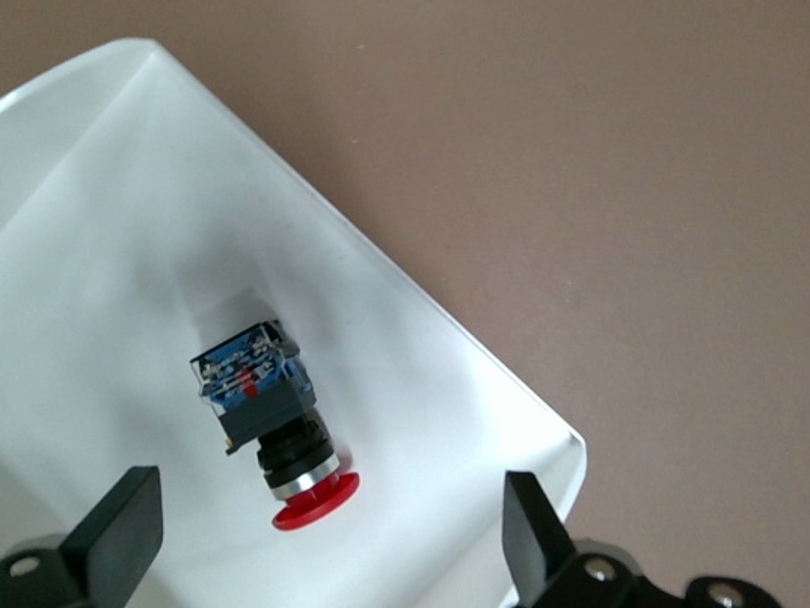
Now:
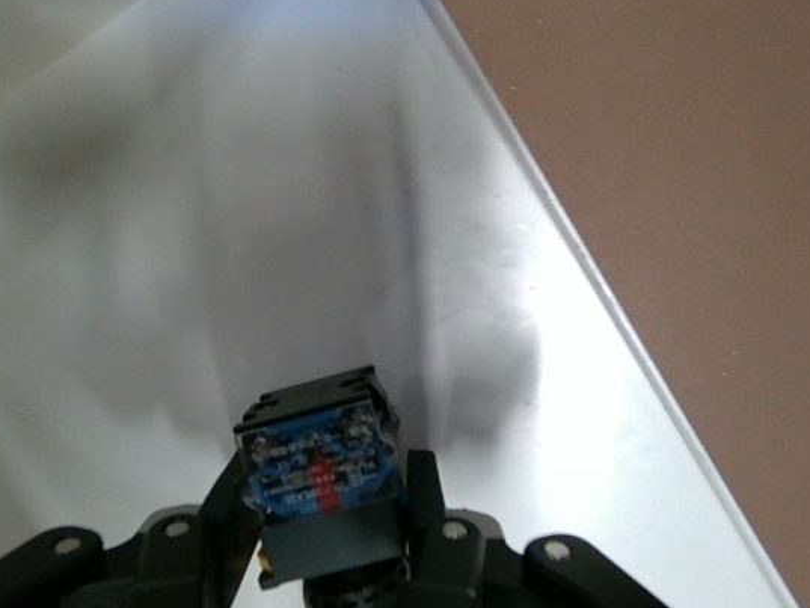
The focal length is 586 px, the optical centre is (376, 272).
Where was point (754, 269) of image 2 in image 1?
[561, 216]
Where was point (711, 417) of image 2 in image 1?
[570, 333]
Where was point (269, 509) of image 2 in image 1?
moved
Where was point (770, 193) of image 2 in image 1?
[552, 161]
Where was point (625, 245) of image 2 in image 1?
[464, 225]
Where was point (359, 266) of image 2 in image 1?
[224, 264]
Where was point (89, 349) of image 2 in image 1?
[82, 362]
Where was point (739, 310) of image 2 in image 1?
[561, 248]
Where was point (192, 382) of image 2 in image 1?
[147, 365]
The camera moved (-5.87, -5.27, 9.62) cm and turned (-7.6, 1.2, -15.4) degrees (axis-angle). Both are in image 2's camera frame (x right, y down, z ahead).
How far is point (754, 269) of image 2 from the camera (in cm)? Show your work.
In image 1: (561, 216)
Lens distortion: small
Corrected for the turn = (561, 216) rotated by (7.6, -1.2, 15.4) degrees = (569, 188)
Shift in x = 569 − 754 = -185 px
Pixels from centre = 569 − 376 = 193 px
Depth = (focal length × move right − pixels from centre × move ahead) ÷ shift = (586 × (-5.87) − 193 × 9.62) ÷ (-185) = (-3439.82 − 1856.66) ÷ (-185) = -5296.48 ÷ (-185) = 28.6 cm
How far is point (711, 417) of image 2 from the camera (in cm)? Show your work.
In image 1: (570, 333)
Lens distortion: small
Corrected for the turn = (570, 333) rotated by (7.6, -1.2, 15.4) degrees = (542, 303)
Shift in x = 542 − 711 = -169 px
Pixels from centre = 542 − 376 = 166 px
Depth = (focal length × move right − pixels from centre × move ahead) ÷ shift = (586 × (-5.87) − 166 × 9.62) ÷ (-169) = (-3439.82 − 1596.92) ÷ (-169) = -5036.74 ÷ (-169) = 29.8 cm
